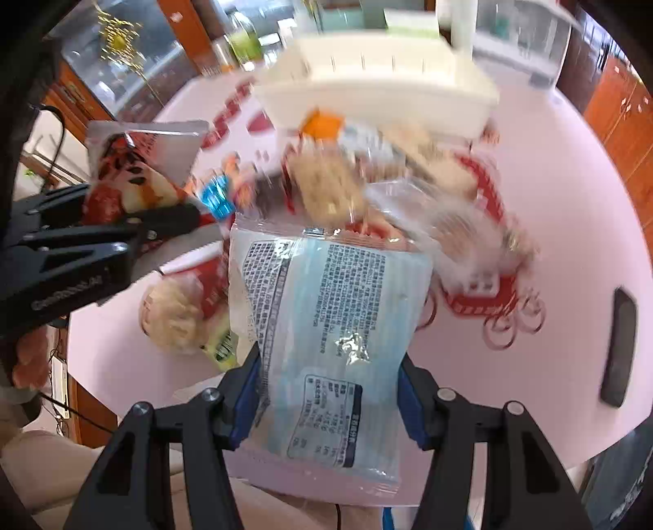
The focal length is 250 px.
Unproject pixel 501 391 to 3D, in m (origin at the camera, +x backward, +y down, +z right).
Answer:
(-0.179, 0.106, 0.167)

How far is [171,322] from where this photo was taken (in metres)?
0.219

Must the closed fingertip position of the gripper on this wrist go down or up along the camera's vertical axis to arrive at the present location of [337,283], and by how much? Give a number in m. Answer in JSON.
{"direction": "up", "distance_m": 0.035}

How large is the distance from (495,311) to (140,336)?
1.388 ft

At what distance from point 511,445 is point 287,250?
0.115 metres

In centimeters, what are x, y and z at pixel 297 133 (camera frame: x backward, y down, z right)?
(-32.2, -21.9, -4.5)

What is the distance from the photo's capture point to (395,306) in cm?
10.1

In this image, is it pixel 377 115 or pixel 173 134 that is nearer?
pixel 173 134

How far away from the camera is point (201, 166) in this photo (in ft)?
1.111

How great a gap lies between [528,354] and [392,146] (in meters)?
0.279

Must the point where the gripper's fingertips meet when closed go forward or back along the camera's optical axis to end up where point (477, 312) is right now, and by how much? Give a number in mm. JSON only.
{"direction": "forward", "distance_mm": 79}

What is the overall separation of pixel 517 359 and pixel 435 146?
266mm

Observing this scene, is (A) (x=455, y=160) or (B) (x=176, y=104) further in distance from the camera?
(B) (x=176, y=104)

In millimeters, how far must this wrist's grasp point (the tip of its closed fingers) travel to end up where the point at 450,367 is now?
137

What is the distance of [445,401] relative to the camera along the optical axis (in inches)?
2.73

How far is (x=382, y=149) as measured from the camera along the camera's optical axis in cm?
26.5

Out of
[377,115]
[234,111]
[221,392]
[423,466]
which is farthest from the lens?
[234,111]

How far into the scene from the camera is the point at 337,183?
0.242 metres

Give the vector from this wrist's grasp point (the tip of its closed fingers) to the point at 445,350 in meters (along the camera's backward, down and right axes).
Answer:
(-0.074, 0.027, 0.106)

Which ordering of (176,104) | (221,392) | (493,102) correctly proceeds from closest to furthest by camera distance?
(221,392), (493,102), (176,104)

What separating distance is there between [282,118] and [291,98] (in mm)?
44

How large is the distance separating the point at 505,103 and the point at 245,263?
1.784 ft

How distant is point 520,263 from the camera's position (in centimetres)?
19.4

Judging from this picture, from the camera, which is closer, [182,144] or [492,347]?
[182,144]

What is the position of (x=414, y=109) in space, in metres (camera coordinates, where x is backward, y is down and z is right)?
(-0.248, -0.218, 0.111)

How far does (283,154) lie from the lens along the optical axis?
311 mm

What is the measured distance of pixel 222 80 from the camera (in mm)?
472
